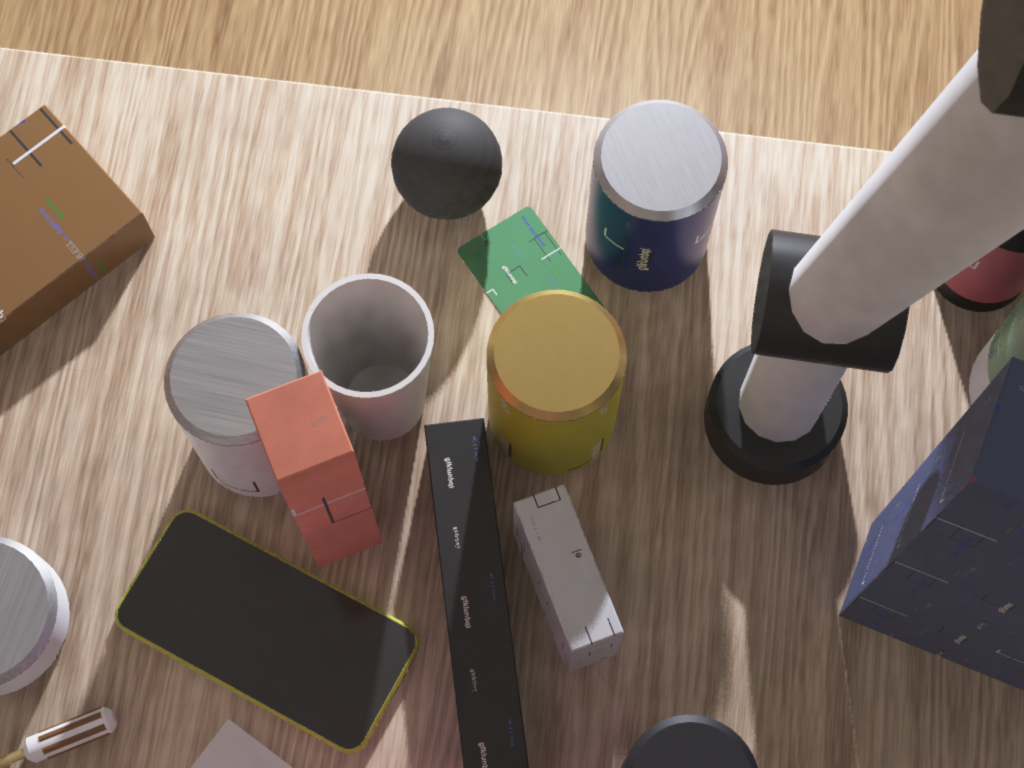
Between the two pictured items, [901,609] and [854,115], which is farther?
[854,115]

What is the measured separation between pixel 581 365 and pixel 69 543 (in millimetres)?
317

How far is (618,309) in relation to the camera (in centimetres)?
98.7

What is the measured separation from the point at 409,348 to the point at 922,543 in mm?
320

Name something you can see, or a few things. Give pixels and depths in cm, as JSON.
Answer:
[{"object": "phone", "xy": [268, 630], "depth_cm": 91.5}, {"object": "cup", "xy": [372, 352], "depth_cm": 95.5}]

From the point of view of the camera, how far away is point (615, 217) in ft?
2.977

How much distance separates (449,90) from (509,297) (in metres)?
0.893

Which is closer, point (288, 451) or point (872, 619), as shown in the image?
point (288, 451)

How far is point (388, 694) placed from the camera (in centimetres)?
90.4

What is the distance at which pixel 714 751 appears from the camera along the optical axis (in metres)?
0.782

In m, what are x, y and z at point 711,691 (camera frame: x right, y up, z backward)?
(0.111, -0.171, -0.912)

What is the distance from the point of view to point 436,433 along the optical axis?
0.918m

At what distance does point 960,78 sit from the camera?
0.430 meters

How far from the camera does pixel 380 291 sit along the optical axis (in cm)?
88.7

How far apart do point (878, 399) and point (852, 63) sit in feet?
3.173

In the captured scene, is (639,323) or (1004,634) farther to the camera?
(639,323)

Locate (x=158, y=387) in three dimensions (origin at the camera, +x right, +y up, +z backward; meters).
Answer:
(-0.209, -0.002, -0.971)

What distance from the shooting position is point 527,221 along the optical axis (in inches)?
39.56
